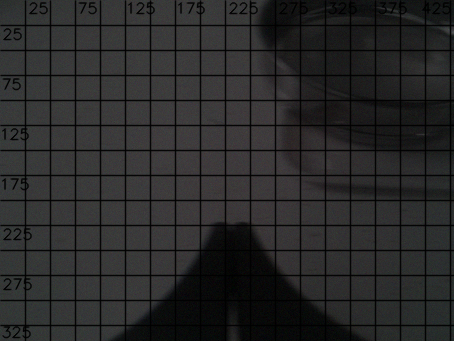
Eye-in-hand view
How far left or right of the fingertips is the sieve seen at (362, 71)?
Right by 124 mm.

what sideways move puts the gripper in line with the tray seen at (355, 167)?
Right by 99 mm.

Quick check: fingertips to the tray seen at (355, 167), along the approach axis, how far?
152 mm.

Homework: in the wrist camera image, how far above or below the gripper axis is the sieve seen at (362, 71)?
Up by 30 mm.

